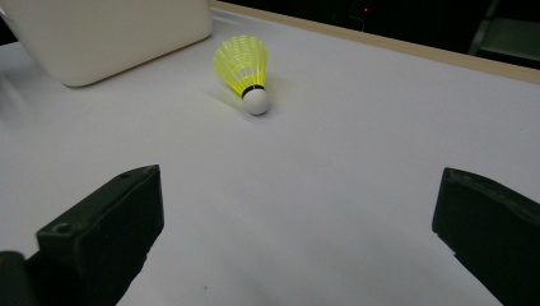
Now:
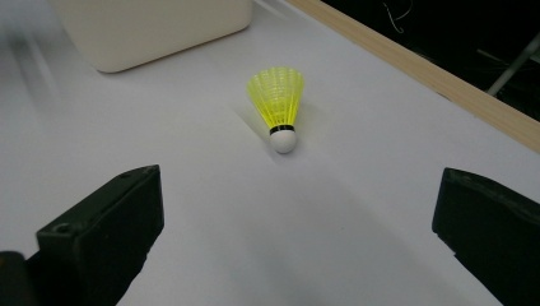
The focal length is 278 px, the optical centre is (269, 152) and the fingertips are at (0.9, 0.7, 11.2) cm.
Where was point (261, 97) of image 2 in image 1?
[228, 66]
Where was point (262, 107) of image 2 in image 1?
[230, 76]
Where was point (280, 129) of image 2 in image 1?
[251, 89]
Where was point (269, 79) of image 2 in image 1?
[232, 48]
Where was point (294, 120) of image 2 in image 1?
[264, 82]
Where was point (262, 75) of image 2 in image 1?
[225, 46]
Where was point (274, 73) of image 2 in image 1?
[235, 42]
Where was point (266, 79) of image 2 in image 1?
[229, 49]
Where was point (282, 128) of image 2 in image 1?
[251, 88]
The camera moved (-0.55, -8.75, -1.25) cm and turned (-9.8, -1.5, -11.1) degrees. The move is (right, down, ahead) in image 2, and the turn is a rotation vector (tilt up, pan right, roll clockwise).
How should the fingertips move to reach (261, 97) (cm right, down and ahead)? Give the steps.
In image 1: (228, 66)
Lens distortion: small
Corrected for the turn = (228, 66) rotated by (9.8, 1.5, 11.1) degrees = (256, 5)
Shift in y = 5 − 97 = -92 px
Pixels from centre = 5 − 152 = -147 px
Depth = (focal length × move down − pixels from centre × move ahead) / shift = (278 × (-8.75) − (-147) × (-1.25)) / (-92) = (-2432.5 − 183.75) / (-92) = -2616.25 / (-92) = 28.4 cm
Right of the camera = (x − centre x) × depth / focal length = (261 − 269) × 28.4 / 278 = -0.8 cm
Down from the camera = (y − centre y) × depth / focal length = (97 − 152) × 28.4 / 278 = -5.6 cm
Offset = (right, down, depth) − fingertips = (-0.8, -5.6, 28.4) − (0.9, 0.7, 11.2) = (-1.7, -6.3, 17.2) cm
If I closed now, would that point be between the fingertips? no
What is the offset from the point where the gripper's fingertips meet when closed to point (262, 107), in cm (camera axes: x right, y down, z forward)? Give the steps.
In image 1: (230, 76)
Lens distortion: small
Corrected for the turn = (230, 76) rotated by (9.8, 1.5, 11.1) degrees = (256, 16)
Shift in y = 16 − 107 = -91 px
Pixels from centre = 16 − 152 = -136 px
Depth = (focal length × move down − pixels from centre × move ahead) / shift = (278 × (-8.75) − (-136) × (-1.25)) / (-91) = (-2432.5 − 170) / (-91) = -2602.5 / (-91) = 28.6 cm
Right of the camera = (x − centre x) × depth / focal length = (262 − 269) × 28.6 / 278 = -0.7 cm
Down from the camera = (y − centre y) × depth / focal length = (107 − 152) × 28.6 / 278 = -4.6 cm
Offset = (right, down, depth) − fingertips = (-0.7, -4.6, 28.6) − (0.9, 0.7, 11.2) = (-1.6, -5.3, 17.4) cm
If I closed now, would that point be between the fingertips? no
